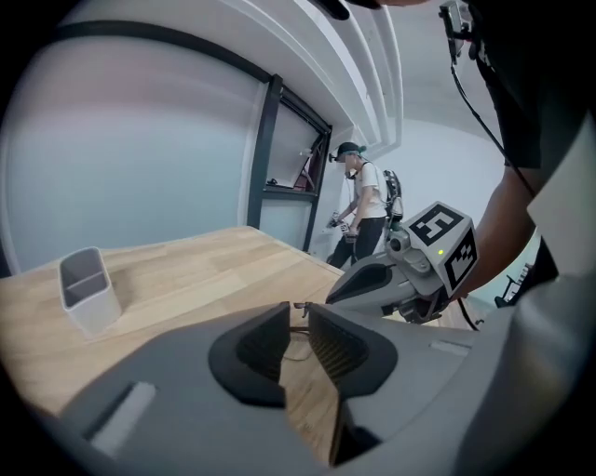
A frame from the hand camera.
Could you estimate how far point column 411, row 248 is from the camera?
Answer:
Approximately 15 cm
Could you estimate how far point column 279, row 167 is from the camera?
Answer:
Approximately 148 cm
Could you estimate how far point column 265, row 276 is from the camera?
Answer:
Approximately 34 cm
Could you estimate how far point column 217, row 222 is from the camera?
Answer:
Approximately 93 cm
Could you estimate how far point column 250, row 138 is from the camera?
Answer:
Approximately 87 cm
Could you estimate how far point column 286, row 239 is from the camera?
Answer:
Approximately 167 cm
